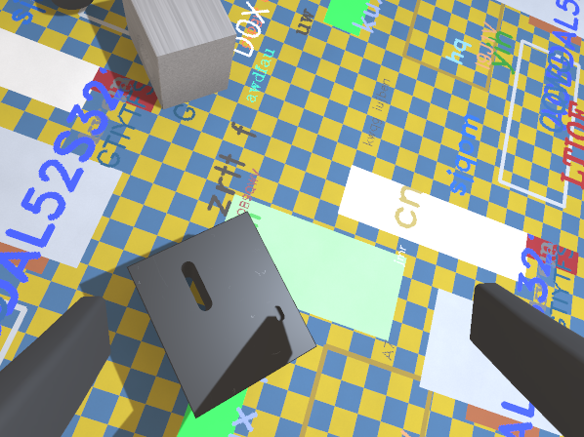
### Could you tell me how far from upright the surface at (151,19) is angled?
90°

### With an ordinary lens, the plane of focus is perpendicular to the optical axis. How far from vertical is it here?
71°

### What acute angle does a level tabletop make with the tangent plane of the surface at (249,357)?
0°

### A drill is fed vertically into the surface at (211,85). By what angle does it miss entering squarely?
90°

